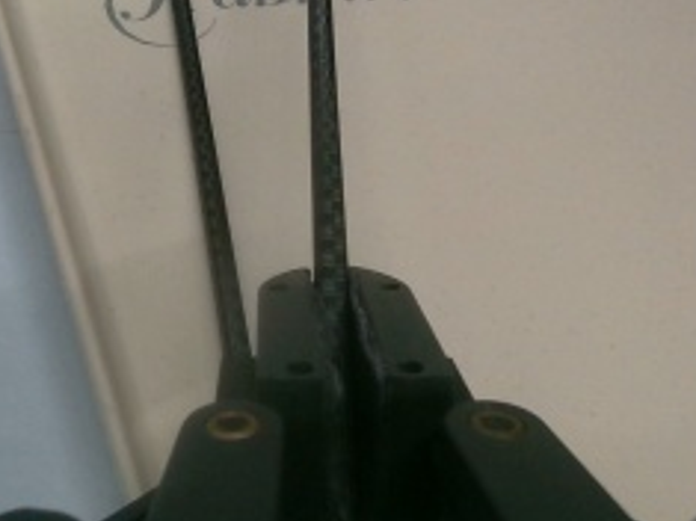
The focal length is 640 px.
The depth of pixel (413, 128) is 7.3 inches.
Pixel (584, 199) and pixel (626, 407) are 2.4 inches apart.
Relative to the camera, pixel (584, 199) sits at a depth of 7.9 inches.
